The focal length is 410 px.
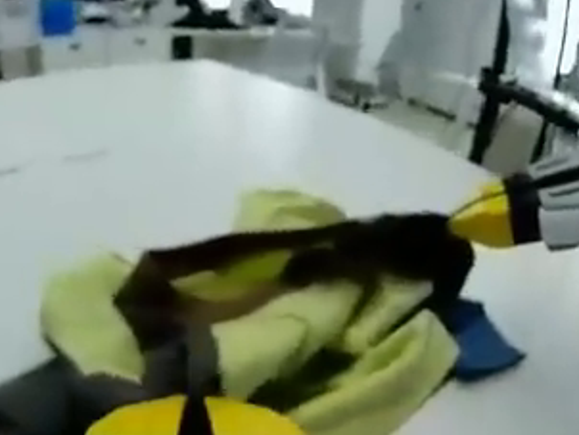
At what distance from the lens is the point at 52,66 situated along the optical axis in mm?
1824

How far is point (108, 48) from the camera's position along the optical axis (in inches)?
79.25

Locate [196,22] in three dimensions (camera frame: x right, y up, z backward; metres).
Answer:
(-0.569, 1.331, -2.491)

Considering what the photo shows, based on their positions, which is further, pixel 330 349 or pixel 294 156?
pixel 294 156

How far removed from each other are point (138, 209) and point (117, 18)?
5311 millimetres

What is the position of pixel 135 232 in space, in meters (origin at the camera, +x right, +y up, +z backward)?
(-0.121, -0.012, -0.304)

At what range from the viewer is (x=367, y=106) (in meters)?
3.656

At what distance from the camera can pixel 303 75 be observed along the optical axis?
262.6 centimetres

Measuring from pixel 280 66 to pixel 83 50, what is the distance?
122.6 cm

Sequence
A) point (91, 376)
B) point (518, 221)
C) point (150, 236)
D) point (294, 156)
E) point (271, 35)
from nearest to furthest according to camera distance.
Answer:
1. point (91, 376)
2. point (518, 221)
3. point (150, 236)
4. point (294, 156)
5. point (271, 35)

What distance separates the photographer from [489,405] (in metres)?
0.208

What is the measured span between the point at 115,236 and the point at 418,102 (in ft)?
15.596

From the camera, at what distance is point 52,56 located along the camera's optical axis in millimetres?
1805

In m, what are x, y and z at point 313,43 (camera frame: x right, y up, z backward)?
(0.202, 1.138, -2.527)

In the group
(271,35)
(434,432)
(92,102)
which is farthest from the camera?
(271,35)

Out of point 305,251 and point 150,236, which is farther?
point 150,236

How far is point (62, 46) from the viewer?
1.823 m

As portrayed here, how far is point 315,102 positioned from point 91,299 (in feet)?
2.228

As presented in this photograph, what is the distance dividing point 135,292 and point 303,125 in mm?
508

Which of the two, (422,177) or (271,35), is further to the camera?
(271,35)

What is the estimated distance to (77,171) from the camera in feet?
1.272

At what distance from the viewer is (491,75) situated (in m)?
0.747

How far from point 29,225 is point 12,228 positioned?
0.016m
